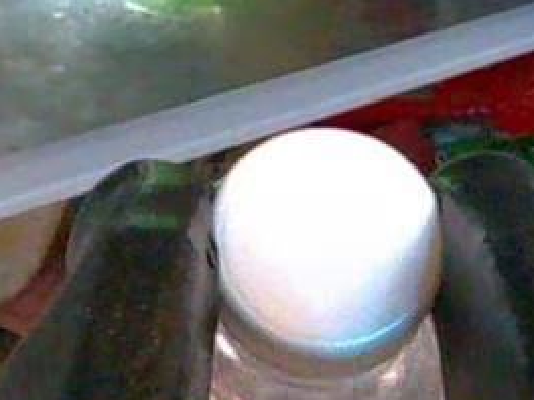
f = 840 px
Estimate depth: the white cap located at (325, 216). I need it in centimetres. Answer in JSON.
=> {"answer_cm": 9.0}
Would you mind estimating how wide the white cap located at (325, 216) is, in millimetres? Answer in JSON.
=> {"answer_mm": 23}
